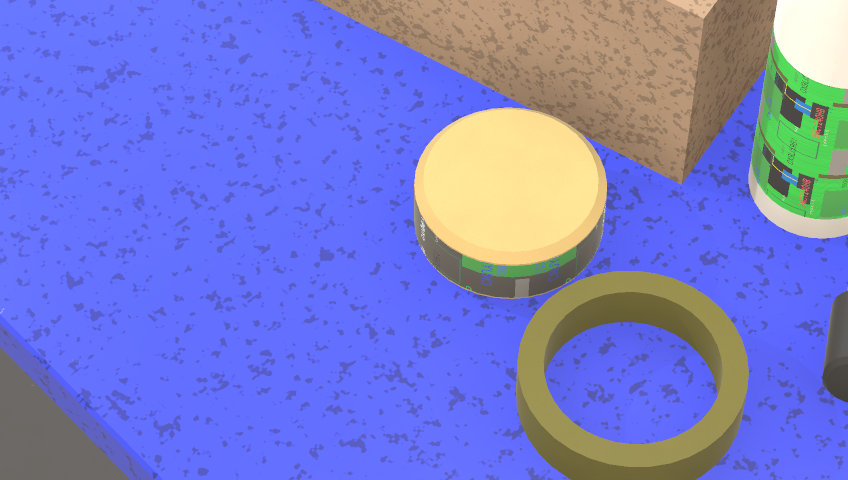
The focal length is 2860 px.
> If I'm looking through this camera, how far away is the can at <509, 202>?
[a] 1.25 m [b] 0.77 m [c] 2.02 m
[a] 1.25 m
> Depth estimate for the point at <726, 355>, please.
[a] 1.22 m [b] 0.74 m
[a] 1.22 m
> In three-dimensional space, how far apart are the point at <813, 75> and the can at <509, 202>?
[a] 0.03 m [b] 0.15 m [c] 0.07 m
[b] 0.15 m
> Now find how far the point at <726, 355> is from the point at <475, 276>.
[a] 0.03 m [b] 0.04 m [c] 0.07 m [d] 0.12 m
[d] 0.12 m
